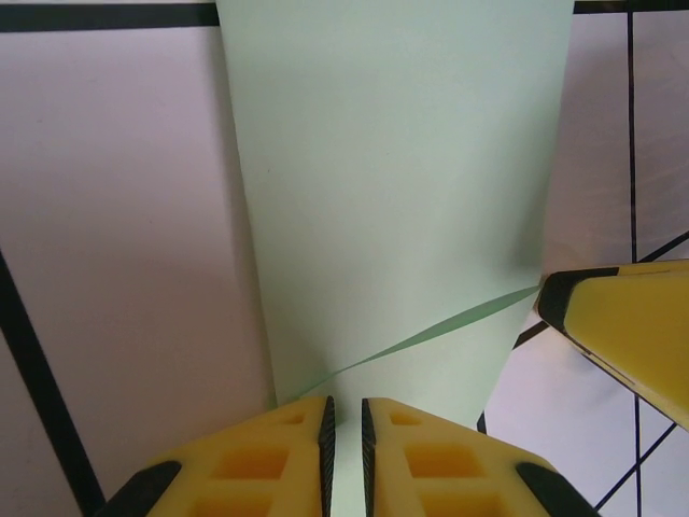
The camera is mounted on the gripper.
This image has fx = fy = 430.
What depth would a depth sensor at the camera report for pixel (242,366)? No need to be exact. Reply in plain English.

It's 9cm away.

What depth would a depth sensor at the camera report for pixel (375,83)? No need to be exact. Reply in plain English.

It's 10cm away.

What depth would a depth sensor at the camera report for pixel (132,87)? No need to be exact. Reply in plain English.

It's 7cm away.

